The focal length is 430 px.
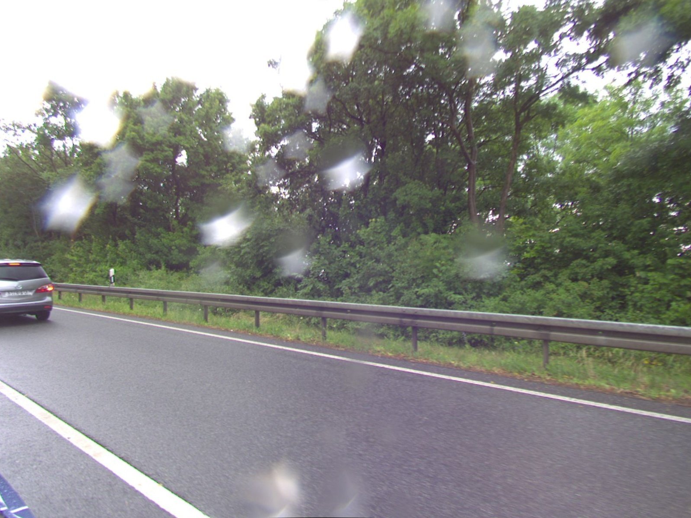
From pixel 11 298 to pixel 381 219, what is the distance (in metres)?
8.89

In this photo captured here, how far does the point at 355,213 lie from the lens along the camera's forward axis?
39.2ft

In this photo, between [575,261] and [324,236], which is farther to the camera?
[324,236]

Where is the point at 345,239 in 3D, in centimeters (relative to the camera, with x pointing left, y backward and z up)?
(0, -1272, 56)

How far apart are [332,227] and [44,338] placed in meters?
8.43

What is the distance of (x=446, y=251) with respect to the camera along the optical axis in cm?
905

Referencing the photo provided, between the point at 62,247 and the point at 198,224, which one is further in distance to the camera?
the point at 62,247

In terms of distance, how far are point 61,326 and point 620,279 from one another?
12007 mm

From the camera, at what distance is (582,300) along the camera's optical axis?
24.1ft

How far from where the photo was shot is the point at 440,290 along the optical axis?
336 inches

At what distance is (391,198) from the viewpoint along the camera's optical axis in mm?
13062

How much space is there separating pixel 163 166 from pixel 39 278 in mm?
8881

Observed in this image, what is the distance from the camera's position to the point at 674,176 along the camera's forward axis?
8337mm

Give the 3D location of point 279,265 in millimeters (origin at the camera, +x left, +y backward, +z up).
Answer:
(2058, -13257, -205)

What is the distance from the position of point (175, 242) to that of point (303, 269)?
6.81m

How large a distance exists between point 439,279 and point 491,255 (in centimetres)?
114

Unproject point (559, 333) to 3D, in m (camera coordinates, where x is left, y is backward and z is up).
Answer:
(-2.78, -5.74, -0.94)

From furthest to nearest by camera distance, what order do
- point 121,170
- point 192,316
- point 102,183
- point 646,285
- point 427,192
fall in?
point 102,183 > point 121,170 > point 192,316 > point 427,192 > point 646,285

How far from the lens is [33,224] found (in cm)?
2863

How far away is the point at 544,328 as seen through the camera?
594 centimetres

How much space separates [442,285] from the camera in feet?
29.2

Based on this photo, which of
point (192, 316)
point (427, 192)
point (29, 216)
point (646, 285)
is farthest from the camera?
point (29, 216)
